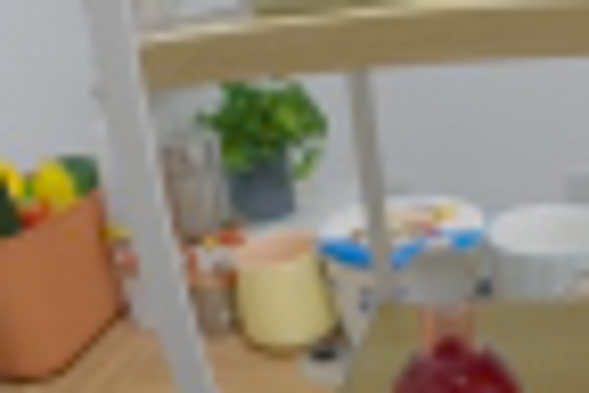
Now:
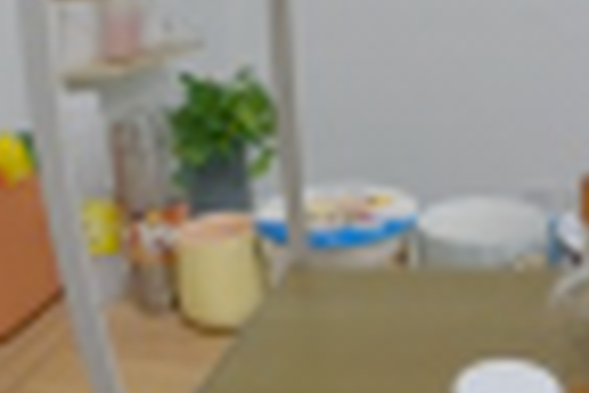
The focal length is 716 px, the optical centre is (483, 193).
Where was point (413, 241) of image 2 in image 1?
[487, 259]
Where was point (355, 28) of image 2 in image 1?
hidden
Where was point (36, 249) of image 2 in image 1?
[89, 279]
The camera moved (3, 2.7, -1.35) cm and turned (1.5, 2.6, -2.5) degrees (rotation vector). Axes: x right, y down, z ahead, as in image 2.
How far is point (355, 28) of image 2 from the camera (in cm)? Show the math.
Match in image 1: hidden, so can't triangulate
Depth by eye ≈ 195.7 cm
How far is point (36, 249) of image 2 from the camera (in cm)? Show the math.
Match in image 1: (89, 279)
Lens distortion: too large to triangulate
Depth by eye ≈ 62.8 cm
